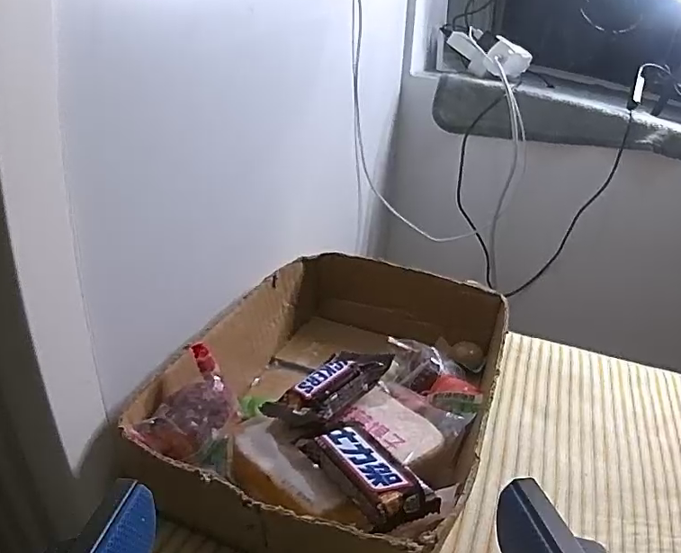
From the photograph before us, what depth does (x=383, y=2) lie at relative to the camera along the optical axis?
0.605 metres

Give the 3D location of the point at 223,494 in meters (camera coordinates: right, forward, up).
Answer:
(-0.051, 0.225, -0.095)

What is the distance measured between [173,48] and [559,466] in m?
0.349

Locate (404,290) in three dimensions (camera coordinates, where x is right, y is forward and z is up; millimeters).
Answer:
(52, 450, -11)

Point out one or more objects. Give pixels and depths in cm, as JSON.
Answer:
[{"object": "striped table", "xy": [652, 462], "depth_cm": 33.6}, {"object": "white cabinet panel", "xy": [202, 102], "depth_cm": 31.3}, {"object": "cardboard box", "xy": [337, 543], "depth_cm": 21.2}]

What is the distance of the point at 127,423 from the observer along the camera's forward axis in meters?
0.260

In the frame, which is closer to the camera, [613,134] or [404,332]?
[404,332]

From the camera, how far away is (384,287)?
45.6 centimetres

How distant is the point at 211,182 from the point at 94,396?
15.5cm

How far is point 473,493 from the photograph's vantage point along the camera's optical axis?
0.310m

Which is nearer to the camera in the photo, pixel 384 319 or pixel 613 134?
pixel 384 319

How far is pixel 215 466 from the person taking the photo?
27.9 centimetres

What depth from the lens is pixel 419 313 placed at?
45.0cm

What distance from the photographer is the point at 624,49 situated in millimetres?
1300

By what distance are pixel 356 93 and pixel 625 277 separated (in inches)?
18.62

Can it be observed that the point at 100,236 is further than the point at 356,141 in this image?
No

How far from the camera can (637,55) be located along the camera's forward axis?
1.293 metres

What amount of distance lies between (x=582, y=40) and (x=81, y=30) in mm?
1481
